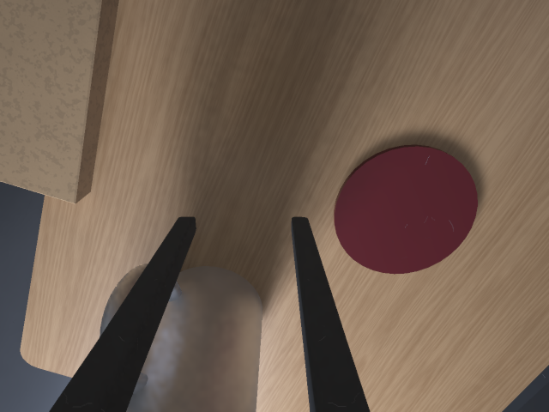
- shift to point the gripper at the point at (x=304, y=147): right 0.030 metres / up 0.006 metres
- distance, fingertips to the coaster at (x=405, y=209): 0.128 metres
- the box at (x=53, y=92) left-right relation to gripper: left
